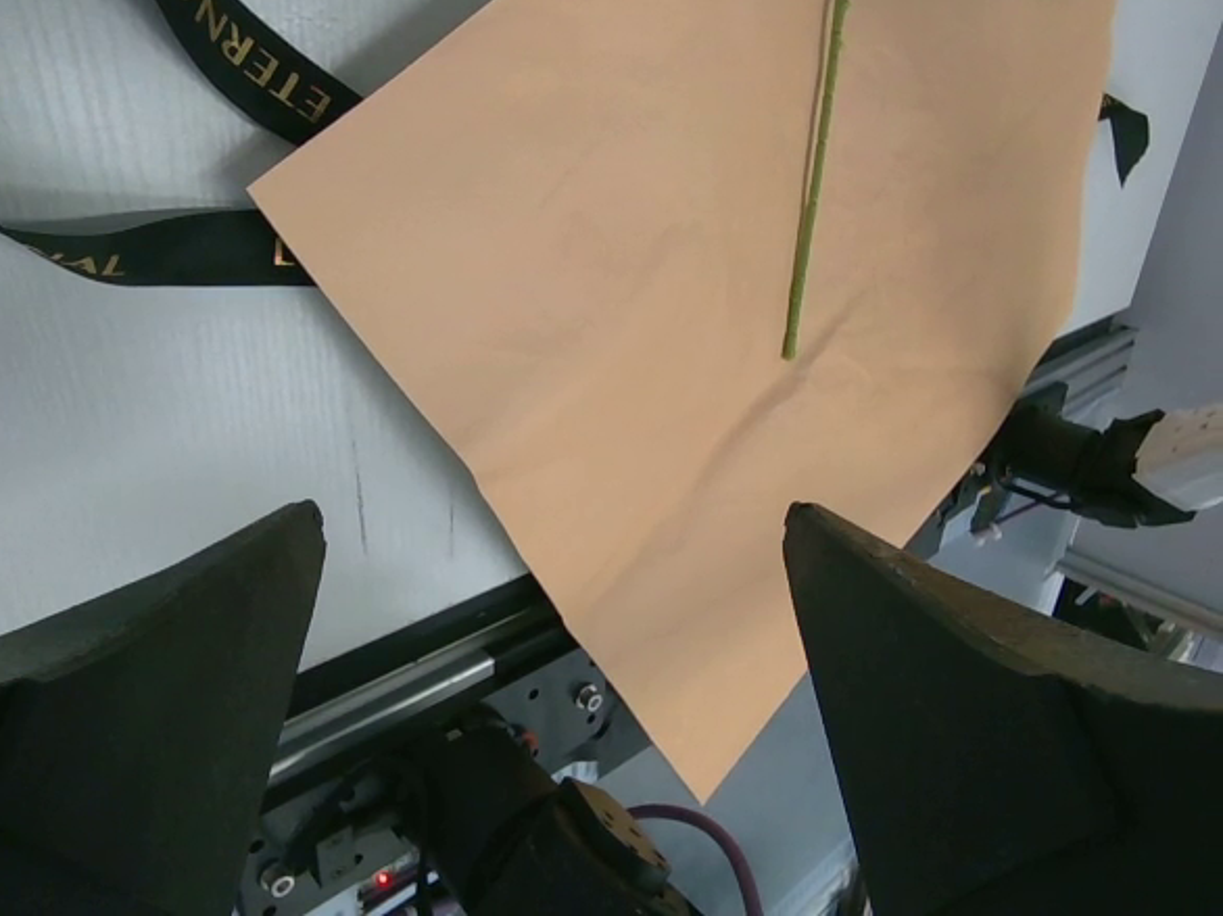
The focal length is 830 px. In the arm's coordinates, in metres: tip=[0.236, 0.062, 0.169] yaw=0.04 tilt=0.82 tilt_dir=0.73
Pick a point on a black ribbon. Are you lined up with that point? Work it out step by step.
Black ribbon: at (255, 69)
Going straight down, the gripper lands at: (235, 331)
Offset right in the image ~ 0.014 m
Offset up in the image ~ 0.075 m
Image right, in the arm's axes = (cos(yaw), sin(yaw)) = (cos(0.04), sin(0.04)) = (0.999, 0.040)
Image up, in the arm's axes = (-sin(yaw), cos(yaw)) = (-0.040, 0.999)
Move = offset right * image right + offset up * image up = 0.014 * (0.999, 0.040) + 0.075 * (-0.040, 0.999) = (0.011, 0.075) m
Goal = tip + move = (0.236, 0.062) + (0.011, 0.075) = (0.247, 0.137) m
Length of the move = sqrt(0.011**2 + 0.075**2) = 0.076 m
Lined up (within 0.02 m)? 0.076 >= 0.02, so no
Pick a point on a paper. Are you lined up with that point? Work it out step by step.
Paper: at (547, 226)
Going straight down, the gripper lands at: (235, 331)
Offset right in the image ~ 0.116 m
Offset up in the image ~ 0.020 m
Image right, in the arm's axes = (cos(yaw), sin(yaw)) = (cos(0.04), sin(0.04)) = (0.999, 0.040)
Image up, in the arm's axes = (-sin(yaw), cos(yaw)) = (-0.040, 0.999)
Move = offset right * image right + offset up * image up = 0.116 * (0.999, 0.040) + 0.020 * (-0.040, 0.999) = (0.115, 0.025) m
Goal = tip + move = (0.236, 0.062) + (0.115, 0.025) = (0.351, 0.087) m
Length of the move = sqrt(0.115**2 + 0.025**2) = 0.118 m
Lined up (within 0.02 m)? 0.118 >= 0.02, so no
